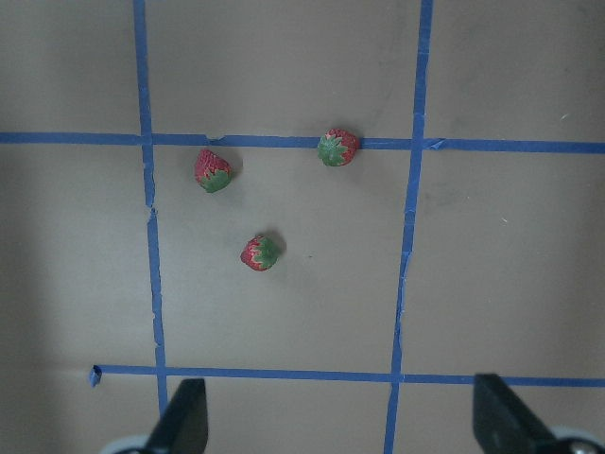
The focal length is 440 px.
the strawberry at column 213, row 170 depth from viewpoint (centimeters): 37
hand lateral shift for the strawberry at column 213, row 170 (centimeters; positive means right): -9
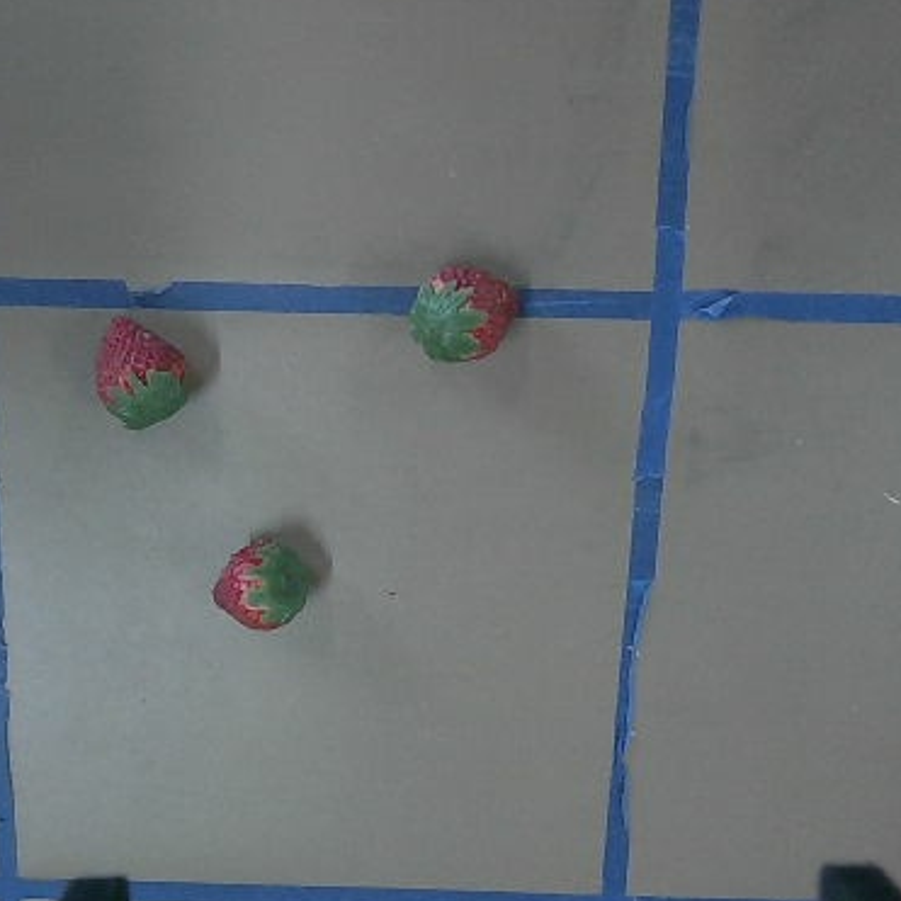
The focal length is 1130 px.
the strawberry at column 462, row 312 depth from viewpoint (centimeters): 36
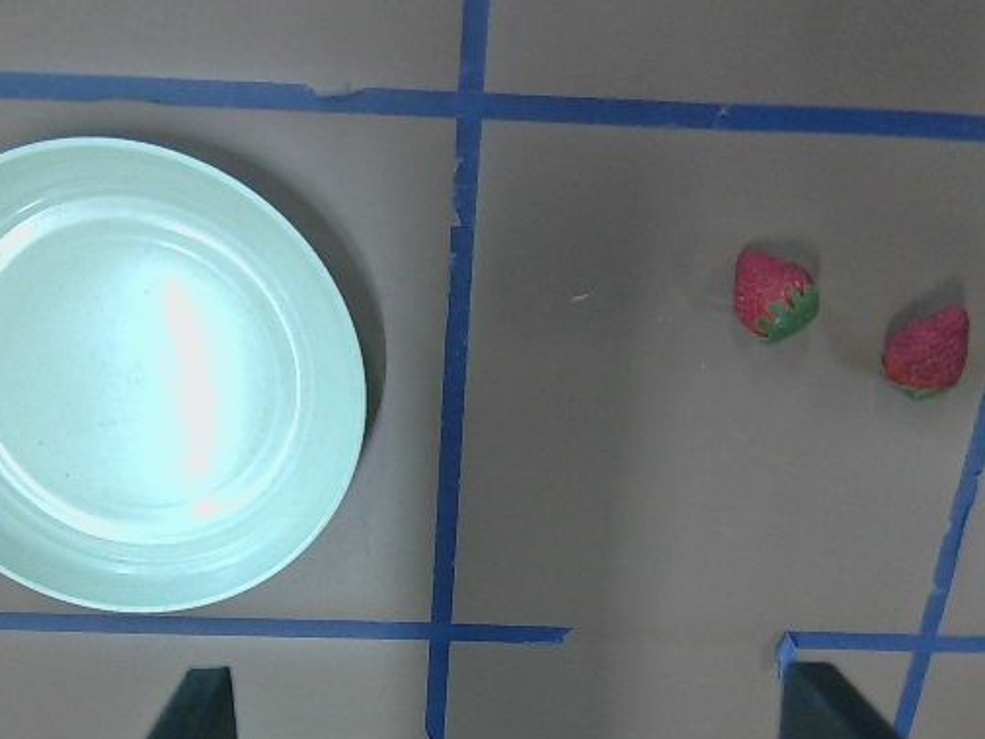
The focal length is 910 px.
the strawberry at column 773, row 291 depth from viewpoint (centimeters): 36
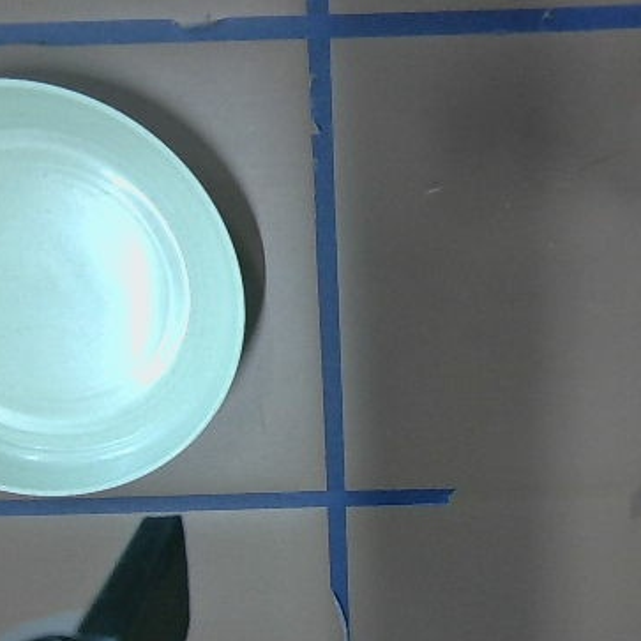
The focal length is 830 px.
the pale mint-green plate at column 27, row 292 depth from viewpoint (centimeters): 40
